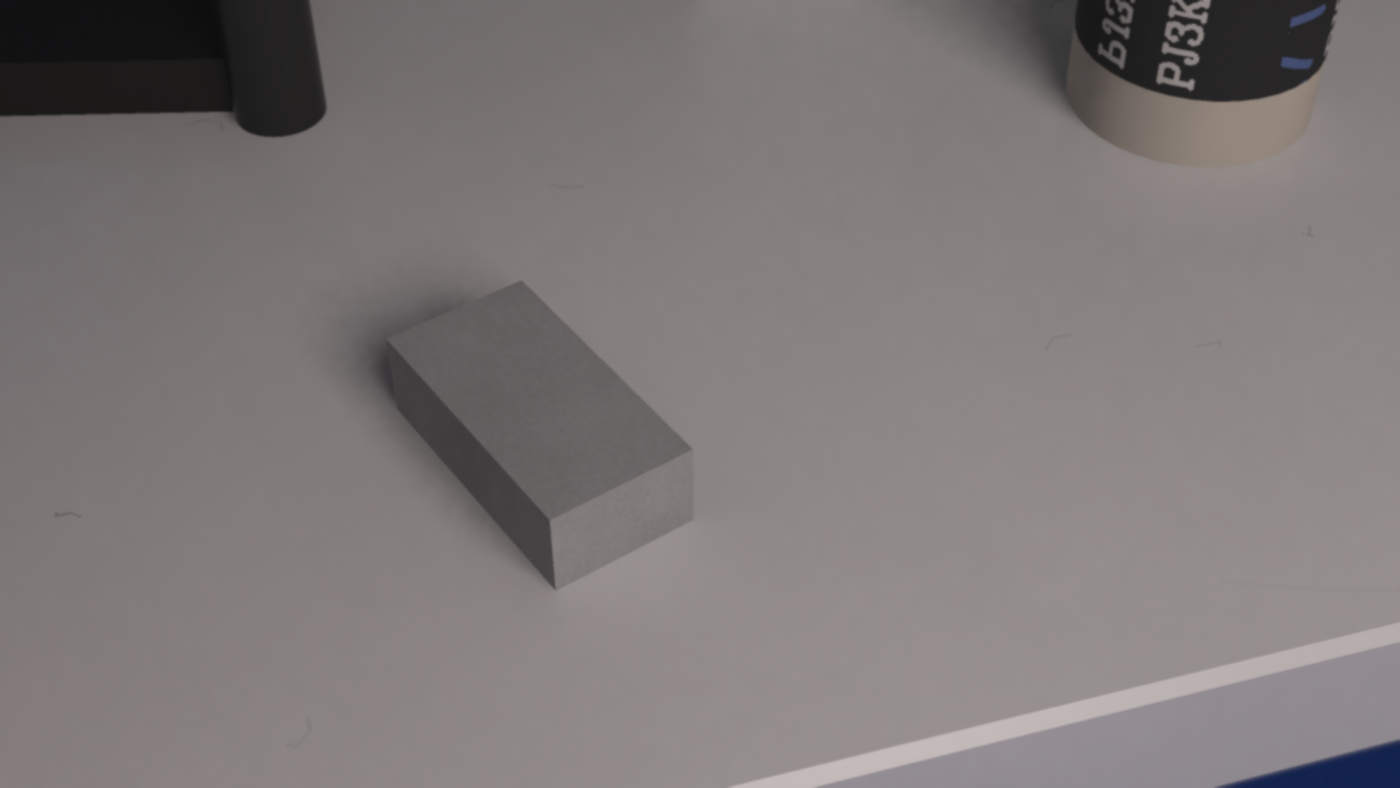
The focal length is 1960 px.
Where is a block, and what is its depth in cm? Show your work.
Position in the image: (542, 433)
Edges: (469, 490), (609, 368)
Span in the image = √((609 - 469)² + (490 - 368)²) = 186 px
Actual span ≈ 2.9 cm
Depth = focal length × actual span / span in the image = 1960 × 2.9 / 186 = 30.6 cm
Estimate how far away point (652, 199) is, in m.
0.367
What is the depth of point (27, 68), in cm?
38.1
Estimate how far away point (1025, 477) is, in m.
0.313
